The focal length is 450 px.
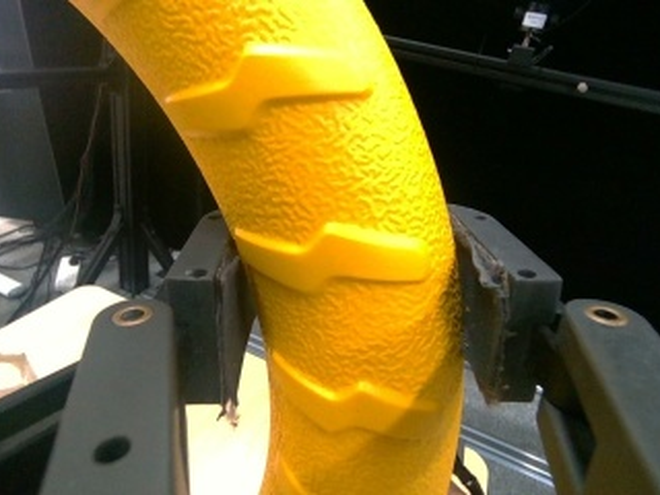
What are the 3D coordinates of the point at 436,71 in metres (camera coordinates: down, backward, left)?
(-0.402, -1.025, -0.241)

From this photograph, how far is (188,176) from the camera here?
60.42 inches

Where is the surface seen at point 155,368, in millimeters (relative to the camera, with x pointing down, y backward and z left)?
(17, -62, 25)

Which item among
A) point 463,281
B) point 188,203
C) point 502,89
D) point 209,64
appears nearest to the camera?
point 209,64

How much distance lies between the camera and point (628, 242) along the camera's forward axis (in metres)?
1.034

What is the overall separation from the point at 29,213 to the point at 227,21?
2.141 meters

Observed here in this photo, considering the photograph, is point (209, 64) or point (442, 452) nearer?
point (209, 64)

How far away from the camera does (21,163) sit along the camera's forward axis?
67.11 inches

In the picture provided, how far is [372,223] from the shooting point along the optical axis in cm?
7.8

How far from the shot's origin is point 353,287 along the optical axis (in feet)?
0.263

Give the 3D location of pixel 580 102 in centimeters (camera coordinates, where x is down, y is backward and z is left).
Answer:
(-30.6, -95.1, -52.6)

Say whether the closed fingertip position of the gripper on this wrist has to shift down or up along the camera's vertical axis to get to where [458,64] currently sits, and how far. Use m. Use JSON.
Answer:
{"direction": "up", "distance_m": 0.398}

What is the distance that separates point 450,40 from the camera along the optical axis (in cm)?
101.1

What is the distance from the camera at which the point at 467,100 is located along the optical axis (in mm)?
1027

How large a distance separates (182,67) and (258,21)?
1.5 cm

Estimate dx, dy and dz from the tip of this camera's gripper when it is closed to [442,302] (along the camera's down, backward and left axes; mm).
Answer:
(15, 20, -21)

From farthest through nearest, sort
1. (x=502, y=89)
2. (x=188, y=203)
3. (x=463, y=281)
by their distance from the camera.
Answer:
(x=188, y=203) → (x=502, y=89) → (x=463, y=281)

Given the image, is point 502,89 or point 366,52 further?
point 502,89

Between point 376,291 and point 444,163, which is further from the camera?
point 444,163

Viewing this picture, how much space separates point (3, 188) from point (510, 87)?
190.8 cm

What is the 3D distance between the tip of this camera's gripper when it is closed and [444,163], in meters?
1.054

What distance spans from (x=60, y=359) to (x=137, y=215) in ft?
3.786

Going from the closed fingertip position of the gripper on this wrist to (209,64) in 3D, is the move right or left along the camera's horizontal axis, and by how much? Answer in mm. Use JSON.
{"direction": "left", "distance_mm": 21}

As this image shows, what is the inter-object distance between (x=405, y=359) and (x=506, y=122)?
105.2 cm

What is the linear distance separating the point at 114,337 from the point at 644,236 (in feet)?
3.943

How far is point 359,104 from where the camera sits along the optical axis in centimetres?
7.5

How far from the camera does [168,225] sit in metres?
1.654
